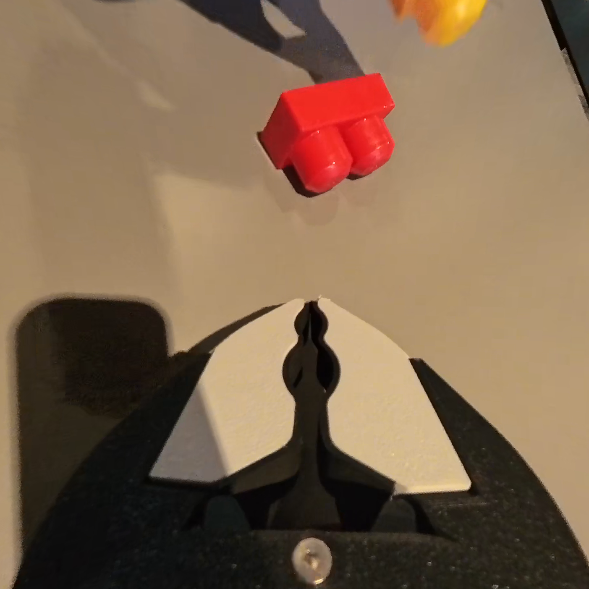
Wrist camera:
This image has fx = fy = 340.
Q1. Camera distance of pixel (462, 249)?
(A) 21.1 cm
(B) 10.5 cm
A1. A

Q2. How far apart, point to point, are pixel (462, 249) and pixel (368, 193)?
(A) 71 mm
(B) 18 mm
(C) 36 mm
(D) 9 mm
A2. A

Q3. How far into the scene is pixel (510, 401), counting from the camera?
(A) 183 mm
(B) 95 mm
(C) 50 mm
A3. A

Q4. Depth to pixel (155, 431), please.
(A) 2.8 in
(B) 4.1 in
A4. A

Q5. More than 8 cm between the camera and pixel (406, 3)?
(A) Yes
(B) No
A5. A

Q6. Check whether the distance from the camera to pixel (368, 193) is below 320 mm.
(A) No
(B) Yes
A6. B

